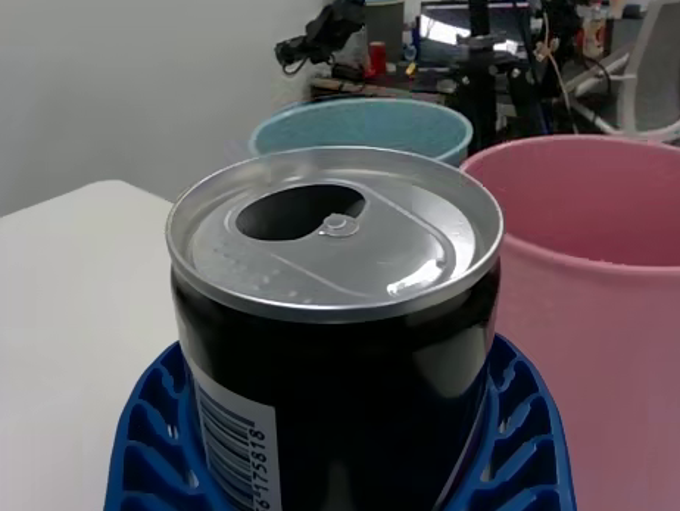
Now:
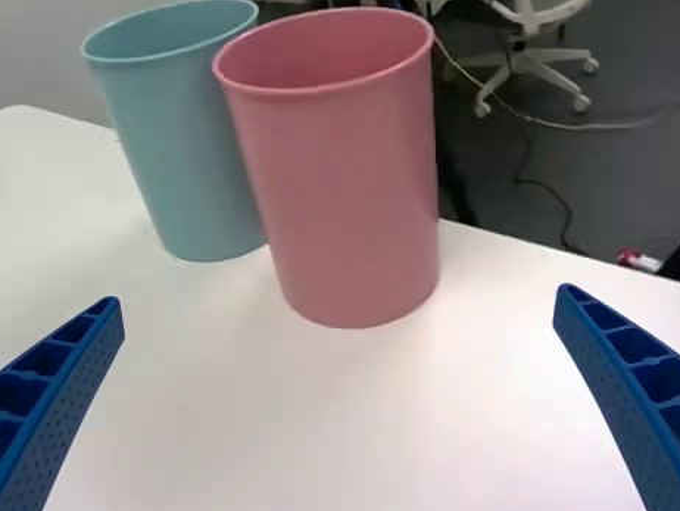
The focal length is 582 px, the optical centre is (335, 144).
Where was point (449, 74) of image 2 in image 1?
hidden
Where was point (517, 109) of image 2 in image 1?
hidden
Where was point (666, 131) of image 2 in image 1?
out of view
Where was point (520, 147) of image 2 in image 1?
hidden
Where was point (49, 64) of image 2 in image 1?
[137, 133]
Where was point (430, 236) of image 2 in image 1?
out of view
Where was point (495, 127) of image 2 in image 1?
hidden
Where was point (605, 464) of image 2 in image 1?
out of view
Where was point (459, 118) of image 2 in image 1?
hidden
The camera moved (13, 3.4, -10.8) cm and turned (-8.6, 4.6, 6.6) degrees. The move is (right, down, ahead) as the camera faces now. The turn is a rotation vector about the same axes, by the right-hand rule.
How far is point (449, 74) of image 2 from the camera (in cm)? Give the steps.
Match in image 1: hidden, so can't triangulate
Depth by eye: about 289.6 cm
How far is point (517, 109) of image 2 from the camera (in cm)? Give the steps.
Match in image 1: hidden, so can't triangulate
Depth by eye: about 250.4 cm
